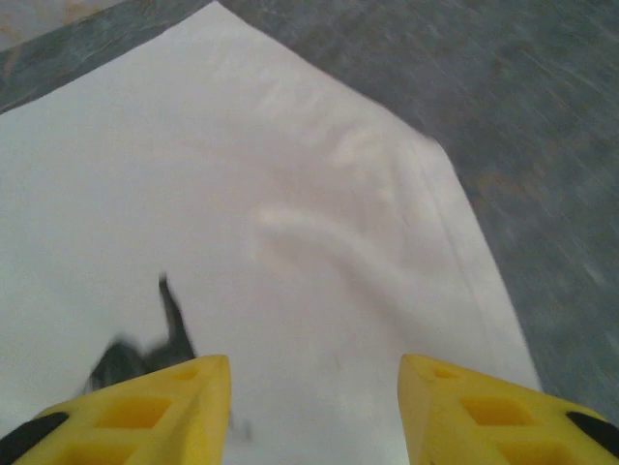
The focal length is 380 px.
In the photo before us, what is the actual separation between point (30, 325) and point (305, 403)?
217 millimetres

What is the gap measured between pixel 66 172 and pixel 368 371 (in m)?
0.282

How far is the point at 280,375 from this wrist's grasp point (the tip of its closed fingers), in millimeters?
159

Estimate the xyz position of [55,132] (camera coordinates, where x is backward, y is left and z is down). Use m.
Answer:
(-0.319, 0.220, -0.083)

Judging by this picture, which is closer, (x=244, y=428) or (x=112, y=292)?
(x=244, y=428)

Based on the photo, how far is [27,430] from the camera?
0.194ft

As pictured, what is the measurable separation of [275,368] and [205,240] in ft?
0.330

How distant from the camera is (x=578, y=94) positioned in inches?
9.55

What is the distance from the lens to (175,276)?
26.8 centimetres

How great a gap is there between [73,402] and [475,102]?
0.268m

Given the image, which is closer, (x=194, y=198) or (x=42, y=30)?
(x=194, y=198)

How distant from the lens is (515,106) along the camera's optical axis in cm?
24.9

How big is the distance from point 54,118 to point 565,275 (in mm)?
404

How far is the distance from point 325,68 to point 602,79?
0.602 ft

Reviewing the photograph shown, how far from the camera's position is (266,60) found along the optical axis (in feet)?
0.963

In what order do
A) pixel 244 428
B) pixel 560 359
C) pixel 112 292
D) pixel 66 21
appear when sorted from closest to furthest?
pixel 560 359, pixel 244 428, pixel 112 292, pixel 66 21

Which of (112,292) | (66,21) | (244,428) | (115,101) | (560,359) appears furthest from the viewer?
(66,21)

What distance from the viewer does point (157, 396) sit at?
7.0cm

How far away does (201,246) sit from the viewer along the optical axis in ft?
0.885

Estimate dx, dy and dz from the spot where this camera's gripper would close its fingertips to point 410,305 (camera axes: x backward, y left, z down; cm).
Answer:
(-14.1, -6.0, 1.2)

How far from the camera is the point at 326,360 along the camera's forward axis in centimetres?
23.6

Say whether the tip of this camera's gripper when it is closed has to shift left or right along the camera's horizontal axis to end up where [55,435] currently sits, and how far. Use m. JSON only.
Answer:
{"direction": "left", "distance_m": 0.040}

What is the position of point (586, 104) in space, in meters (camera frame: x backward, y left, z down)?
(-0.240, -0.175, -0.080)

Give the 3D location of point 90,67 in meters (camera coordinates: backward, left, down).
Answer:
(-0.328, 0.195, -0.142)

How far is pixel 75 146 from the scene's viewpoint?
0.311 metres

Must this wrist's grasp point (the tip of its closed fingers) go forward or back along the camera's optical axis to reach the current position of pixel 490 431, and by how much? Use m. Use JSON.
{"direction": "back", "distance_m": 0.035}

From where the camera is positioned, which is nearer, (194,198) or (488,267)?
(488,267)
